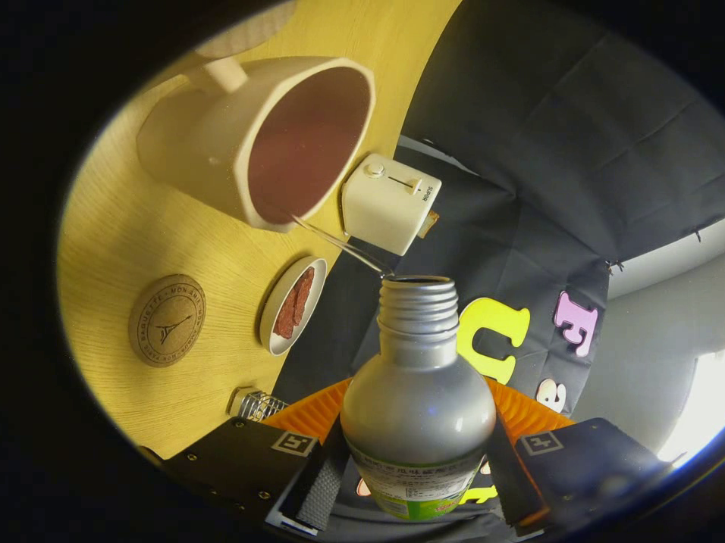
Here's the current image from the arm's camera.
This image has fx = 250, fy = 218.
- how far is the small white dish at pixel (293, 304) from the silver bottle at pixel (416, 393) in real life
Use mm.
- Roughly 339 millimeters
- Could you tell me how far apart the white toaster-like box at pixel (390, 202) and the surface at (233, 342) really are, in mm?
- Roughly 337 millimeters
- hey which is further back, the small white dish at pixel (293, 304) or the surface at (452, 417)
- The small white dish at pixel (293, 304)
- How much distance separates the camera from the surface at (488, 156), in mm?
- Roughly 830 millimeters
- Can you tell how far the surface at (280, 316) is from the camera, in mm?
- Roughly 342 millimeters
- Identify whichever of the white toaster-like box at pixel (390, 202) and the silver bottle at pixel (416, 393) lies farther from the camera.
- The white toaster-like box
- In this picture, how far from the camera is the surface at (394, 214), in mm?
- Roughly 405 millimeters
